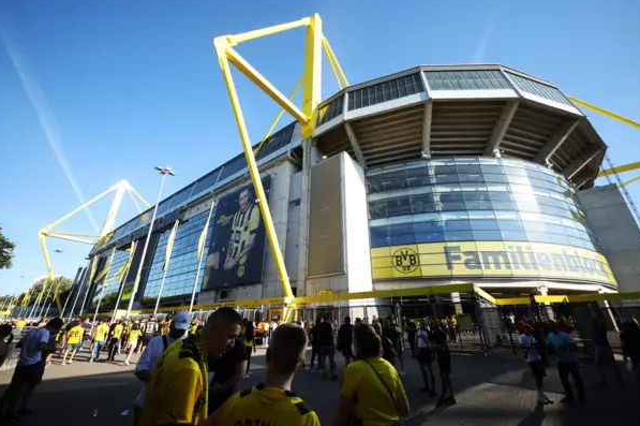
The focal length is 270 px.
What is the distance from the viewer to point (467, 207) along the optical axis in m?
23.7

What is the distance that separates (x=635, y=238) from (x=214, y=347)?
38729mm

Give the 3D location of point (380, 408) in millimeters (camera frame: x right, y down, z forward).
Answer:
(465, 1504, 2058)

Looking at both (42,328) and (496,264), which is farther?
(496,264)

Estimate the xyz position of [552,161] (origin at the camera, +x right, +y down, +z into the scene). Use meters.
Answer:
(25.38, -5.62, 28.71)

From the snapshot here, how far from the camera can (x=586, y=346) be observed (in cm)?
1048

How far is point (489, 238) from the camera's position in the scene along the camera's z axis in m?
22.1

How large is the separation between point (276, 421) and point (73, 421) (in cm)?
606

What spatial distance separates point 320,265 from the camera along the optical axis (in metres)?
24.1

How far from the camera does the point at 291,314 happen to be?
70.7 ft

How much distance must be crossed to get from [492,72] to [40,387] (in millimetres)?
34501

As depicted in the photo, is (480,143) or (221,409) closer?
(221,409)

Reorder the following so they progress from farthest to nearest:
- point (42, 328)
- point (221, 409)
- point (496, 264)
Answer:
point (496, 264) > point (42, 328) > point (221, 409)

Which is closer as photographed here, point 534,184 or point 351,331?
point 351,331

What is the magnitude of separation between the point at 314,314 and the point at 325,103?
2250cm

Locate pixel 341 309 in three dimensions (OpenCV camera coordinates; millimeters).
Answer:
(1584, 7035, 19639)

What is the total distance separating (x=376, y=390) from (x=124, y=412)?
18.2 ft

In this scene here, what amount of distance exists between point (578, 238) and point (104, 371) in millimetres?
33698

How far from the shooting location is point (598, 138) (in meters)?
27.5

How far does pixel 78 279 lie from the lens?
68.8 m

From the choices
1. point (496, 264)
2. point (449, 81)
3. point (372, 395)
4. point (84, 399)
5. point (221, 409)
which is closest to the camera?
point (221, 409)

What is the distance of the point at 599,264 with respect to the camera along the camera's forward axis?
77.0ft

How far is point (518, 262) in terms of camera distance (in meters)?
21.0
